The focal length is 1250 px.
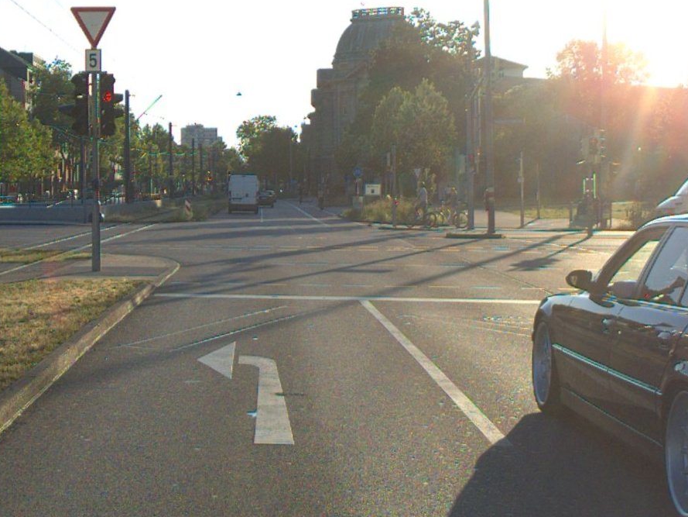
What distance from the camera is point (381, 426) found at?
320 inches

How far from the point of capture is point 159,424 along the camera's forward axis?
807 cm

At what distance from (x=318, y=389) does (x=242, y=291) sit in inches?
357

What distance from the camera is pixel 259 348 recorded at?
38.8 feet

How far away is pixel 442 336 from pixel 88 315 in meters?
3.86

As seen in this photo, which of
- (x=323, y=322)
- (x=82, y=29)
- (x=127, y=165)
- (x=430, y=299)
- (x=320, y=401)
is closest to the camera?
(x=320, y=401)

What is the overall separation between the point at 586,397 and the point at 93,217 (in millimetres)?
51335

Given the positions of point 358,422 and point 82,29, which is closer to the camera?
point 358,422

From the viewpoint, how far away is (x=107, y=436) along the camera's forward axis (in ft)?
25.0

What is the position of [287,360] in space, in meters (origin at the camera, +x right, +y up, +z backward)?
(-0.51, -0.87, -11.21)

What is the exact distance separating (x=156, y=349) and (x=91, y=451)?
14.8 ft

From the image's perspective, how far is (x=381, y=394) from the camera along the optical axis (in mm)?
9449

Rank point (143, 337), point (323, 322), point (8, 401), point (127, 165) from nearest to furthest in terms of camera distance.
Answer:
point (8, 401)
point (143, 337)
point (323, 322)
point (127, 165)

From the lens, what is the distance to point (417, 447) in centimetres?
747

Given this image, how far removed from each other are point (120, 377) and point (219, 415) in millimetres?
1755

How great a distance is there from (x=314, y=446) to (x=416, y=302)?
9959 millimetres

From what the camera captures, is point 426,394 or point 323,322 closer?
point 426,394

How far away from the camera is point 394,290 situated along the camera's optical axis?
19.4 m

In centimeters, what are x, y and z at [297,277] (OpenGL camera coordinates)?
(-81, -31, -2184)

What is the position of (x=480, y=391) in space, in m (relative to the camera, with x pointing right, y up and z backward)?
(1.04, -0.96, -9.70)

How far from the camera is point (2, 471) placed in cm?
665

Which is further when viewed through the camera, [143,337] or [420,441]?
[143,337]

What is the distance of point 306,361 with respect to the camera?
36.5 ft
